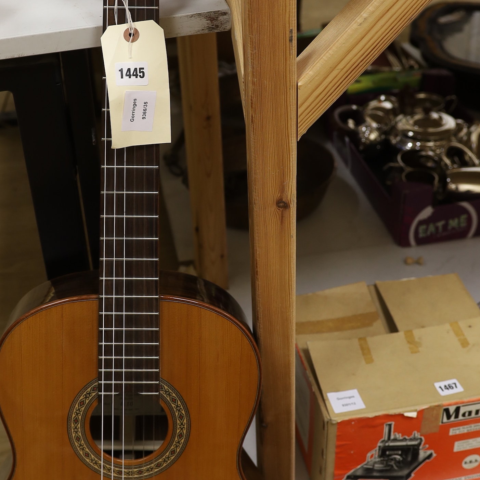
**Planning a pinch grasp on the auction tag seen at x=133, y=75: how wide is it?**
Around 2.5 in, I'd say.

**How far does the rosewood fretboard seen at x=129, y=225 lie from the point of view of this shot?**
Maybe 43.8 in.

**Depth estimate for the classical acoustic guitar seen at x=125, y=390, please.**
I'd estimate 44.3 in.

